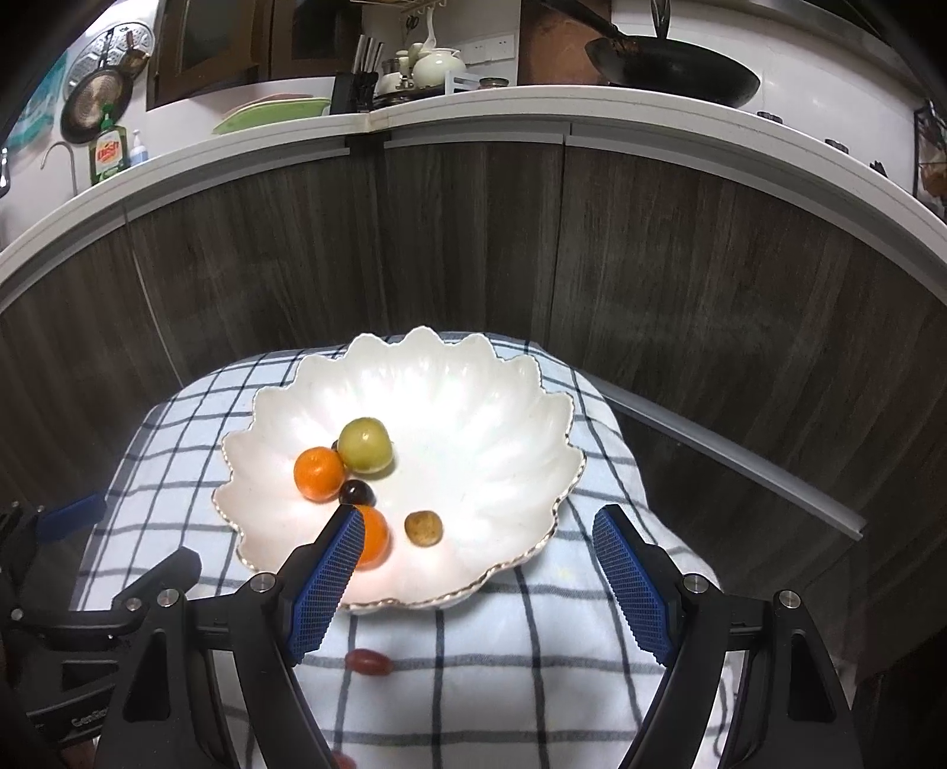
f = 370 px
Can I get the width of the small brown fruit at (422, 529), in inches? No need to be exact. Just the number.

1

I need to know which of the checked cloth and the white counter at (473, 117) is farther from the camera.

white counter

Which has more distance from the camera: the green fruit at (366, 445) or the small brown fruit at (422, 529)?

green fruit

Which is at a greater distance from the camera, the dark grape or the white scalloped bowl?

white scalloped bowl

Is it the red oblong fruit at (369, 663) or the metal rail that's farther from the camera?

metal rail

